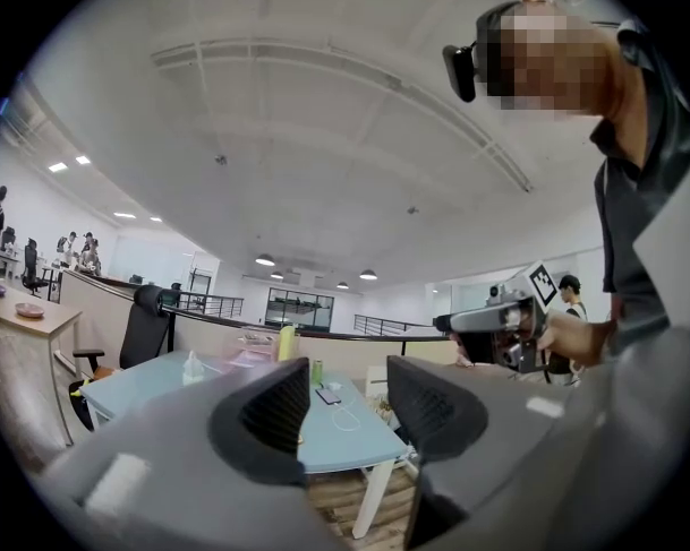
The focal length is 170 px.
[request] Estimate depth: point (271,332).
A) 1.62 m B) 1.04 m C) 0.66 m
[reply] B)
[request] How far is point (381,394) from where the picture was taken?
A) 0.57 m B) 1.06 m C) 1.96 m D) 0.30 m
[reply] B)
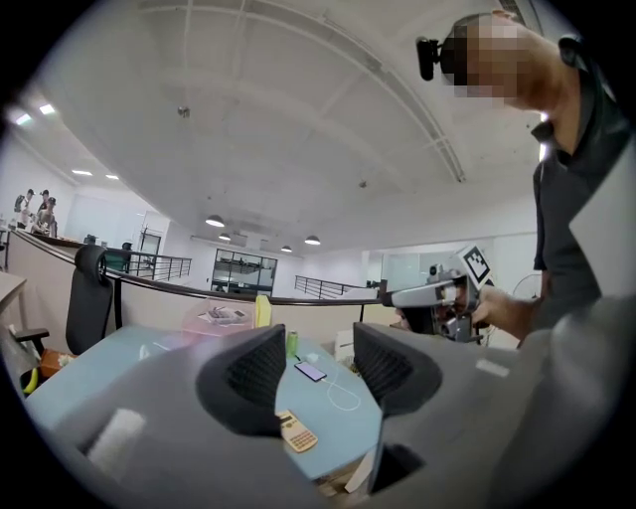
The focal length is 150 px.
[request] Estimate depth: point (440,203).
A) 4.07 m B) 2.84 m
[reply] B)
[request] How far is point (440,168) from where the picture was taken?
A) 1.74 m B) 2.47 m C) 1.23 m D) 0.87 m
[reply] B)
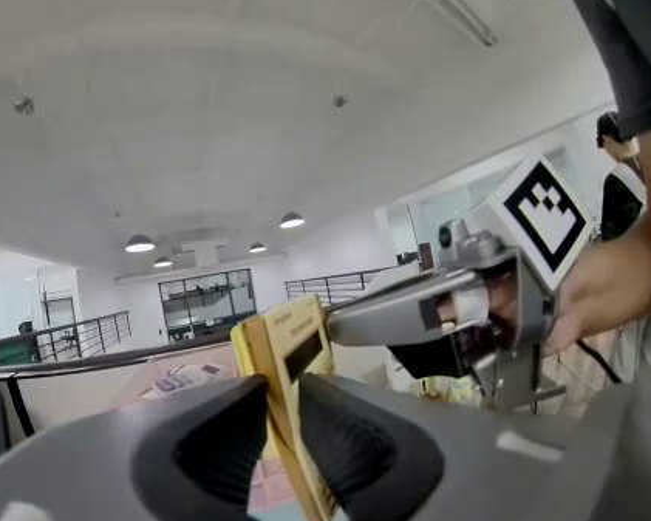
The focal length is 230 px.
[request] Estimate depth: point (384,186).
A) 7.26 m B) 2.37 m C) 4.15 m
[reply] C)
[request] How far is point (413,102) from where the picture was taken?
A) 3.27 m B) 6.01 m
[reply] A)
